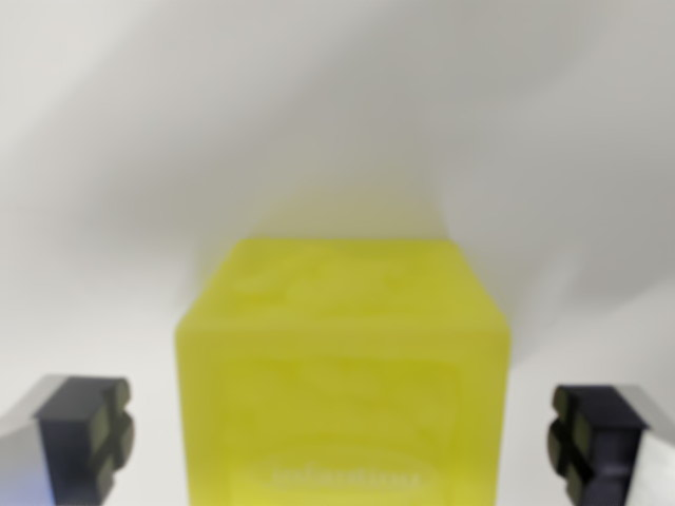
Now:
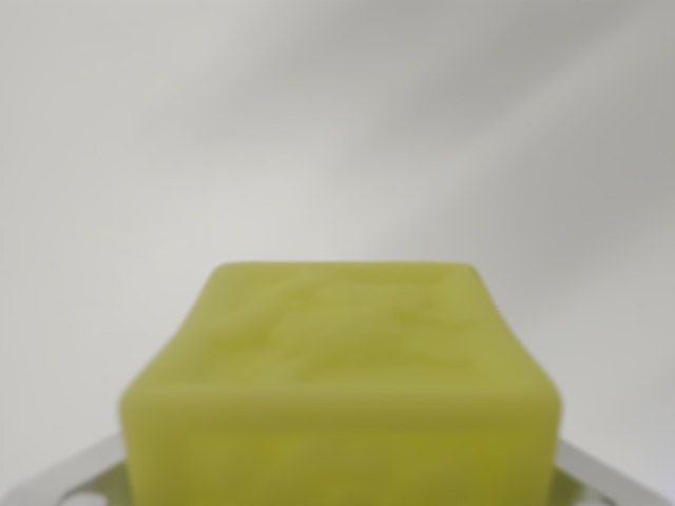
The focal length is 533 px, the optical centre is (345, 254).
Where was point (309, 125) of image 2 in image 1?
[235, 187]
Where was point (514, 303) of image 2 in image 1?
out of view
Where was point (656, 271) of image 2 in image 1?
out of view
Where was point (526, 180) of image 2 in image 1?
out of view
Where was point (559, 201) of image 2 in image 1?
out of view
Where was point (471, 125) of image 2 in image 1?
[660, 189]
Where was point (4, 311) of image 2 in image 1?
out of view
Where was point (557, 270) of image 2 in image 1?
out of view
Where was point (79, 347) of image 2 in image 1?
out of view
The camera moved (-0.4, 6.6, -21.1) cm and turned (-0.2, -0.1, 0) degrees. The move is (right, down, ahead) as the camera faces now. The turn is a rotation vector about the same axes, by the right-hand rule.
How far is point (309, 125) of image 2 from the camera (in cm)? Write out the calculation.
Match in image 1: (235, 187)
Lens distortion: small
With the camera's turn undone = (235, 187) rotated by (0.2, 0.1, 0) degrees = (236, 185)
Disparity in x = 236 − 309 = -73 px
Pixels from centre = 236 − 345 = -109 px
Depth = (focal length × move right − pixels from centre × move ahead) / disparity = (533 × (-0.4) − (-109) × (-21.1)) / (-73) = (-213.2 − 2299.9) / (-73) = -2513.1 / (-73) = 34.4 cm
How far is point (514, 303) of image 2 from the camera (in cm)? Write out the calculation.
Match in image 1: out of view, so can't triangulate
Depth ≈ 37.7 cm
